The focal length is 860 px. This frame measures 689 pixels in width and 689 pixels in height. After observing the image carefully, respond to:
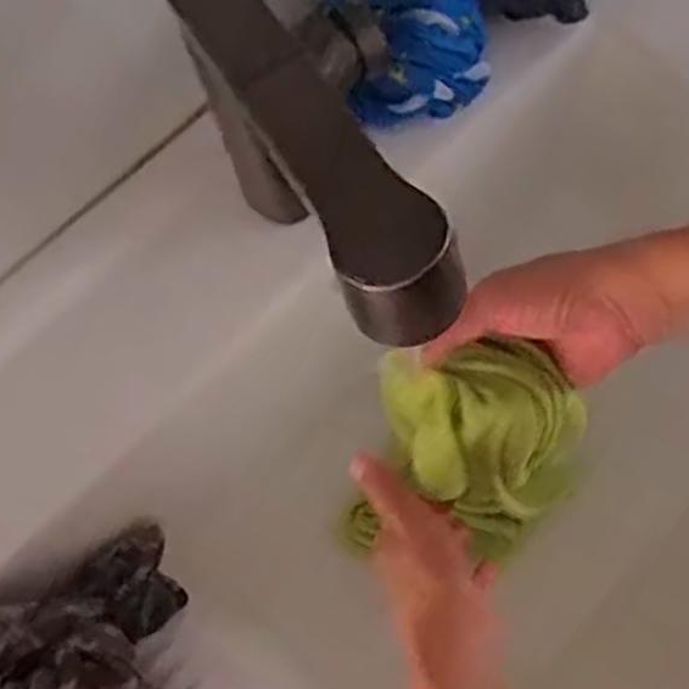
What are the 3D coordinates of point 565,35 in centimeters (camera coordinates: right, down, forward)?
(14.8, -20.3, 57.3)

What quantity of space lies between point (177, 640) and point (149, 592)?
36mm

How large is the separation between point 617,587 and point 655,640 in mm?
38

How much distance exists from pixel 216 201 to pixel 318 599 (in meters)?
0.31

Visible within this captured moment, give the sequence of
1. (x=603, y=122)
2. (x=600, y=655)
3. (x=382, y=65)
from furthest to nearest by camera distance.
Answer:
(x=603, y=122) > (x=382, y=65) > (x=600, y=655)

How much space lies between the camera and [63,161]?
55.2cm

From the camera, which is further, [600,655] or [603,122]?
[603,122]

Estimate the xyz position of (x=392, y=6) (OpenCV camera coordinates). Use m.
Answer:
(0.031, -0.194, 0.514)

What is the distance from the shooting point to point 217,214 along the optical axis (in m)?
0.60

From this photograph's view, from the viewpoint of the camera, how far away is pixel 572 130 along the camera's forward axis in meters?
0.65

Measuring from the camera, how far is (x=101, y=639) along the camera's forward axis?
490mm

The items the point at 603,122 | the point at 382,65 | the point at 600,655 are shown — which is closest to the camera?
the point at 600,655

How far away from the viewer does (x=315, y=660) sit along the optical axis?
643mm

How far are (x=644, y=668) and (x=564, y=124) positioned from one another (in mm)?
396

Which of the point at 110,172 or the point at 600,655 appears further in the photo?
the point at 110,172

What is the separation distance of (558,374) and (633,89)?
256mm

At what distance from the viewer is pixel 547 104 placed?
25.12 inches

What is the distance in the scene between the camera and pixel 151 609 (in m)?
0.55

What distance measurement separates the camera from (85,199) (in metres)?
0.57

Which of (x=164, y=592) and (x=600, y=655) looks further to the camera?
(x=164, y=592)

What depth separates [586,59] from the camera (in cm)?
58.2

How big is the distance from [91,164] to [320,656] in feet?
1.25

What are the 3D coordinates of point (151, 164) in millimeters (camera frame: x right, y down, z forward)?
(-118, -111, 573)
